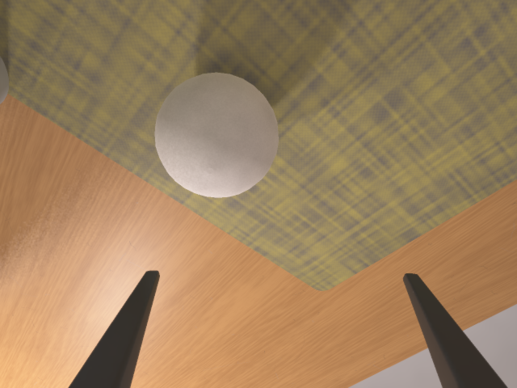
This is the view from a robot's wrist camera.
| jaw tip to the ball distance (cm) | 7 |
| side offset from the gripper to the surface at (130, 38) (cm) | 8 left |
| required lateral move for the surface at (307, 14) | right |
